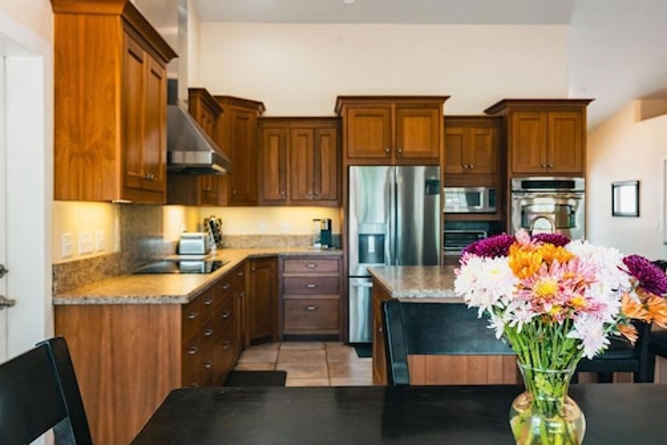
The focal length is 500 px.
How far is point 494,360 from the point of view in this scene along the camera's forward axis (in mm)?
2311

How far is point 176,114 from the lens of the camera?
3.41 metres

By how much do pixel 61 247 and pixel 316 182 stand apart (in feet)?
10.4

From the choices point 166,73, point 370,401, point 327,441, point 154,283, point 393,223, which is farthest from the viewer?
point 393,223

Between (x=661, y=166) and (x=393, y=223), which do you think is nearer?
(x=393, y=223)

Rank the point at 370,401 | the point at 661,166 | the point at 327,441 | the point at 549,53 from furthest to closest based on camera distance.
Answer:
the point at 661,166 > the point at 549,53 > the point at 370,401 > the point at 327,441

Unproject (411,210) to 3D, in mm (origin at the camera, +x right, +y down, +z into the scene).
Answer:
(739, -115, 4756)

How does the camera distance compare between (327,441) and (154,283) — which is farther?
(154,283)

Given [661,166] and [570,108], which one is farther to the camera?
[661,166]

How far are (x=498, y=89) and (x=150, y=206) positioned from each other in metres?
3.96

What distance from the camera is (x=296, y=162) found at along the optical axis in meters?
5.27

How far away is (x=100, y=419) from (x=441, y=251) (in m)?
3.32

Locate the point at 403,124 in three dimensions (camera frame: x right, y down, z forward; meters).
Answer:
(0.67, -0.95, 4.83)

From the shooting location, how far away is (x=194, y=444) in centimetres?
101

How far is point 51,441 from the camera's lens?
2.29m

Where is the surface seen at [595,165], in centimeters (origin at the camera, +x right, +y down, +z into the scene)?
(502, -110, 959)

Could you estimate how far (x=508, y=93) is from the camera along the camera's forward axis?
5.60 metres

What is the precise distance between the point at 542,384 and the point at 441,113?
14.1 ft

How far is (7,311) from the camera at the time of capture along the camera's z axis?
7.14ft

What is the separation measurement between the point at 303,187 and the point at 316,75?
1.30 metres

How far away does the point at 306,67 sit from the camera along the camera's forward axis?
5.52m

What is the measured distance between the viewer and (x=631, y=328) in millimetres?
810

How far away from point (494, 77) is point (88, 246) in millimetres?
4622
